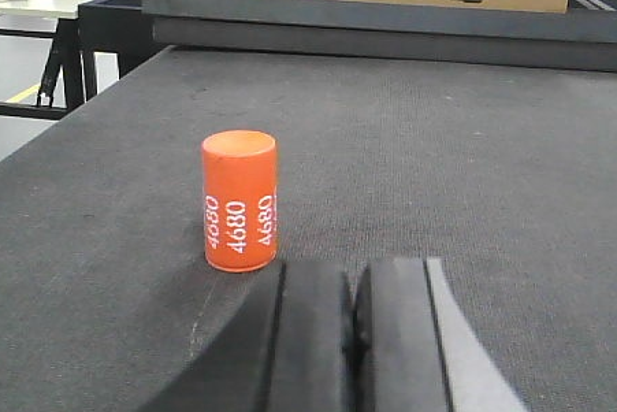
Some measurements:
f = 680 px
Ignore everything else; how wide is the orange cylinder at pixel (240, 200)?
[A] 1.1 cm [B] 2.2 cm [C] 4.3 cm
C
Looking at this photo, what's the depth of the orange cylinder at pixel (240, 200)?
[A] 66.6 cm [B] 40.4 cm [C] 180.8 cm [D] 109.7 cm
B
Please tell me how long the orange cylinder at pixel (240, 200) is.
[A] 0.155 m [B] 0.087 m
B
